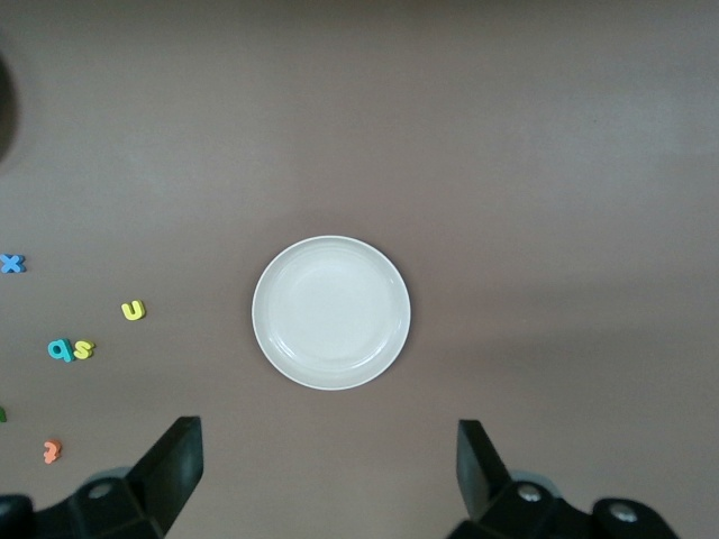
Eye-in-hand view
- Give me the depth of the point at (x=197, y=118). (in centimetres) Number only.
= 54.0
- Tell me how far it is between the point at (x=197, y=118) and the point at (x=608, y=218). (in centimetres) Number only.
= 53.5
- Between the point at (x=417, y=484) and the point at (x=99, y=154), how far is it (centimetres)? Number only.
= 60.8
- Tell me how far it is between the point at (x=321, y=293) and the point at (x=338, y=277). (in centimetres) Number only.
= 3.0
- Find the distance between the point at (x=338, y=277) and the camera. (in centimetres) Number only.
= 55.9
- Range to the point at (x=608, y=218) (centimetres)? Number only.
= 55.2
